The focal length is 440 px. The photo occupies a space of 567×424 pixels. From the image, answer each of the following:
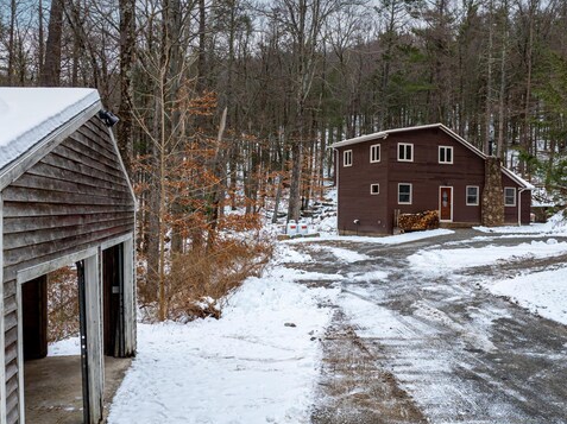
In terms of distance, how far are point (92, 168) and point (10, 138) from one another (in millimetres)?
2000

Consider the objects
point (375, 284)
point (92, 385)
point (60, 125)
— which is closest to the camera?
point (60, 125)

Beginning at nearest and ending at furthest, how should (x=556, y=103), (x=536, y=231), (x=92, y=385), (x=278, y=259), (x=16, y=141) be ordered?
(x=16, y=141) → (x=92, y=385) → (x=556, y=103) → (x=278, y=259) → (x=536, y=231)

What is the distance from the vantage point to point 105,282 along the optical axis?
689cm

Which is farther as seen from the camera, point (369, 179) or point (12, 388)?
point (369, 179)

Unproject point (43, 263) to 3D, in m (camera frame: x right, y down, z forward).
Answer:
(-1.84, 0.39, 3.51)

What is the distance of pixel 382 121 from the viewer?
3187 centimetres

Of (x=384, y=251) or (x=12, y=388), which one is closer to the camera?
(x=12, y=388)

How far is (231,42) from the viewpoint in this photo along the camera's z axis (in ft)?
62.2

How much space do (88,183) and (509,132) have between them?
132 ft

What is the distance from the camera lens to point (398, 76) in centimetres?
3267

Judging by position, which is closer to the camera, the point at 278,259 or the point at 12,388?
the point at 12,388

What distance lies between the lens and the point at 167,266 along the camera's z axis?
11248 mm

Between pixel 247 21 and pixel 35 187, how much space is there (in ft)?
55.4

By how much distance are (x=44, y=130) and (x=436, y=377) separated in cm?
530

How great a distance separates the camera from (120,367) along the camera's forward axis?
6.55 meters

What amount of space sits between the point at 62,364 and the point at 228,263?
15.6 feet

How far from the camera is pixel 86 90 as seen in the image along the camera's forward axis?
4606 millimetres

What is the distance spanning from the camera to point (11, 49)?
1624cm

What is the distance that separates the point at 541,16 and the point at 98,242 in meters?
33.7

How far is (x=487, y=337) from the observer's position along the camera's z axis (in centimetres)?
733

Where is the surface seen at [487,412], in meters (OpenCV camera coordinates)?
(2.24, 2.20, 4.79)

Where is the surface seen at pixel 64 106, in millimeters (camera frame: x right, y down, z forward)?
(-1827, -887, 3792)
